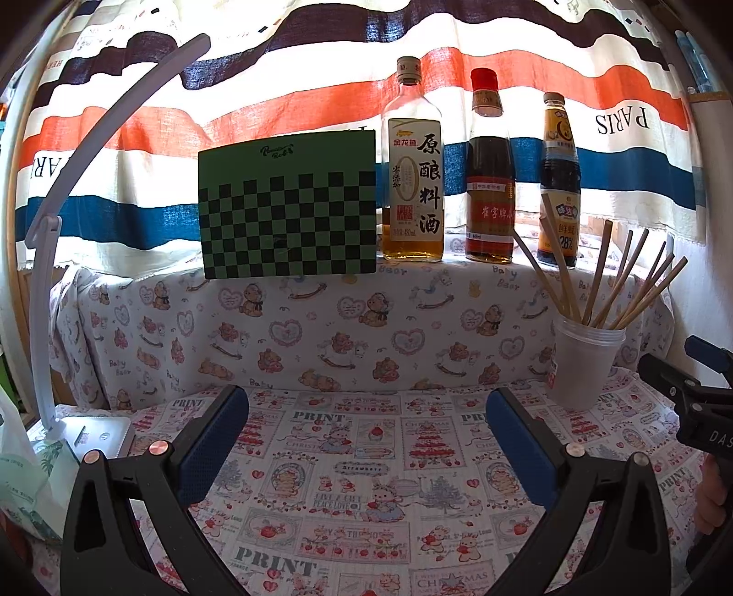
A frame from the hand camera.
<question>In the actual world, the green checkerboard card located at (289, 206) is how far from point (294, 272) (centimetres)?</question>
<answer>Best guess: 6.1 centimetres.</answer>
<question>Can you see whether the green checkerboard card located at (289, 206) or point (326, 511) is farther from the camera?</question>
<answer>It would be the green checkerboard card located at (289, 206).</answer>
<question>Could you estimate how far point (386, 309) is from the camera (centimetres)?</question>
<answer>It's 29.0 centimetres away.</answer>
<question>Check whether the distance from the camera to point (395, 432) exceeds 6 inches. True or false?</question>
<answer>true</answer>
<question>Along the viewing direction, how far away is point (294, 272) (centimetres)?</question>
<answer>That's 25.5 centimetres.</answer>
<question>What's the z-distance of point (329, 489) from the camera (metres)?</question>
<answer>It's about 0.183 metres away.</answer>
